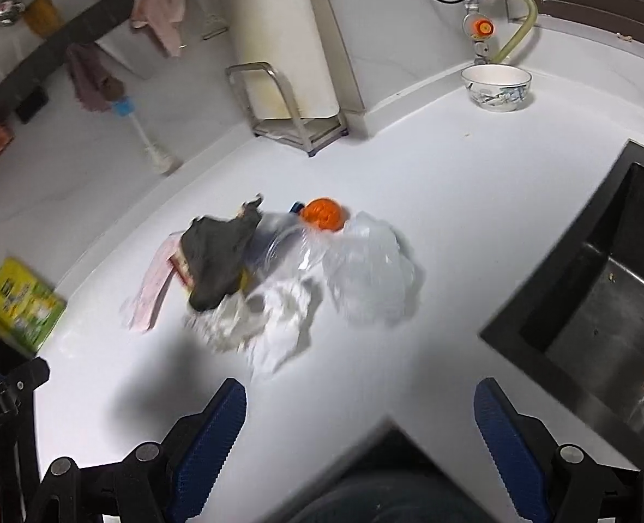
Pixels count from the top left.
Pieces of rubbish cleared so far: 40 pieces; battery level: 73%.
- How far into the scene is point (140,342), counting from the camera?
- 38 centimetres
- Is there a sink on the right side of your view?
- Yes, there is a dark sink on the right.
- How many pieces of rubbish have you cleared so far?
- 40 pieces
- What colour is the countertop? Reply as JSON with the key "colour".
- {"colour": "white"}
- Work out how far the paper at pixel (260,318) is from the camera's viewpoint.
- 31 centimetres
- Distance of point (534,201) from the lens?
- 31 centimetres
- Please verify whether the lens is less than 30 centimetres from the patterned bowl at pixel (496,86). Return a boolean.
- False
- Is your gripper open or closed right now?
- It is open.
